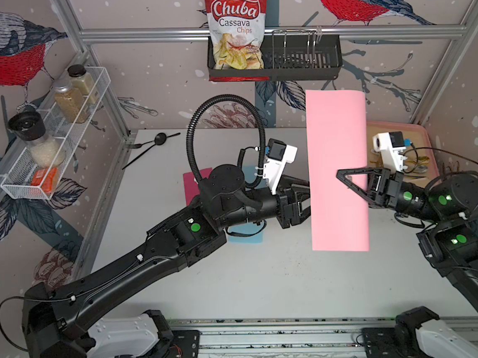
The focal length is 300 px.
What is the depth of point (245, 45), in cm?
86.5
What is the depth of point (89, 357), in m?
0.442
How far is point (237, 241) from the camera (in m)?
0.921
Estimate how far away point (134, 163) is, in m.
1.137
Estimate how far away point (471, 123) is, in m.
0.945
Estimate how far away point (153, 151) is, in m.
1.175
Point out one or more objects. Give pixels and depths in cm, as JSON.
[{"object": "Chuba cassava chips bag", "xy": [236, 14], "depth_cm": 83.2}]
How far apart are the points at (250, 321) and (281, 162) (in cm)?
51.6
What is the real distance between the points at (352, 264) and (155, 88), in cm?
89.0
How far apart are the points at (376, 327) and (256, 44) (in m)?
0.819
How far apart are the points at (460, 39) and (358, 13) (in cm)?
33.4
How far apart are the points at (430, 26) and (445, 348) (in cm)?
89.7
